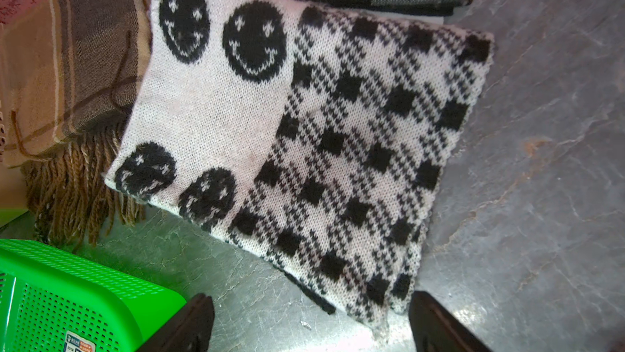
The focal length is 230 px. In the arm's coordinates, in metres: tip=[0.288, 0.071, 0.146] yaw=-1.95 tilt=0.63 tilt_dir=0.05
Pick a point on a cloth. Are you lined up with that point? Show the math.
Cloth: at (301, 109)
Spot straight below the gripper: (342, 260)
Offset right in the image ≈ -0.033 m
Offset up in the image ≈ 0.114 m
Image right, in the arm's axes = (cos(yaw), sin(yaw)) = (cos(-1.95), sin(-1.95)) = (-0.370, -0.929)
Image up, in the arm's axes = (-sin(yaw), cos(yaw)) = (0.929, -0.370)
Move = offset right · image right + offset up · image up = -0.033 · (-0.370, -0.929) + 0.114 · (0.929, -0.370) = (0.118, -0.012) m
Target = tip + move = (0.288, 0.071) + (0.118, -0.012) = (0.406, 0.059) m
Length of the move = √(0.118² + (-0.012)²) = 0.119 m
Lined up (within 0.02 m)? 0.119 ≥ 0.02, so no
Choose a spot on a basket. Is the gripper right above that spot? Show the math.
Basket: at (67, 316)
Spot straight below the gripper: (342, 260)
Offset right in the image ≈ -0.363 m
Offset up in the image ≈ -0.099 m
Image right, in the arm's axes = (cos(yaw), sin(yaw)) = (cos(-1.95), sin(-1.95)) = (-0.370, -0.929)
Image up, in the arm's axes = (-sin(yaw), cos(yaw)) = (0.929, -0.370)
Move = offset right · image right + offset up · image up = -0.363 · (-0.370, -0.929) + (-0.099) · (0.929, -0.370) = (0.042, 0.374) m
Target = tip + move = (0.288, 0.071) + (0.042, 0.374) = (0.330, 0.445) m
Length of the move = √(0.042² + 0.374²) = 0.376 m
Lined up (within 0.02 m)? 0.376 ≥ 0.02, so no
